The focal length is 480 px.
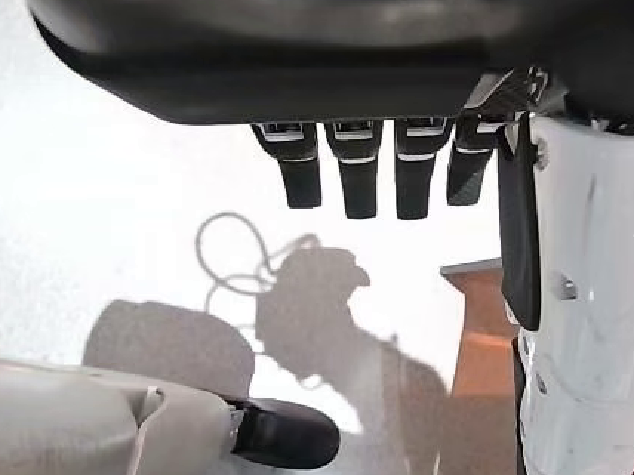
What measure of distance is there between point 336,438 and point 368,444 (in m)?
0.051

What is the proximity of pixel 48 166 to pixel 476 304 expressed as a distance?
51.7cm

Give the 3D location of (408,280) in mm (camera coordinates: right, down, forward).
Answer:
(114, 54, 586)

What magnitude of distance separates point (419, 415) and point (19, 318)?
1.414 feet

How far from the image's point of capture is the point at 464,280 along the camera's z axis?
595 mm

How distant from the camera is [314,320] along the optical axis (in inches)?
21.94

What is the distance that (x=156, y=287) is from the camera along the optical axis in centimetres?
54.6

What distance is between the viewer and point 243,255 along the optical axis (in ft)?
1.861

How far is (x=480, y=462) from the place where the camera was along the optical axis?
0.537 metres

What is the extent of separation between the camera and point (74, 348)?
0.522m

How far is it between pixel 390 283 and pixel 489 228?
16.3 cm

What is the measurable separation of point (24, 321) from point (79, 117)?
0.231 metres

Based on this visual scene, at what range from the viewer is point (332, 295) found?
56.8 centimetres

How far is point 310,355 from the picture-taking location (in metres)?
0.546

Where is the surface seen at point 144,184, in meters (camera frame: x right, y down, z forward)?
(-0.190, -0.059, 0.576)

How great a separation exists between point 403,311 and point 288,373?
0.154 m

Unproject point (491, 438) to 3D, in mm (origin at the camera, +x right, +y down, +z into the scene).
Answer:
(208, 242, 546)

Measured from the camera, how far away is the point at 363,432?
531 mm
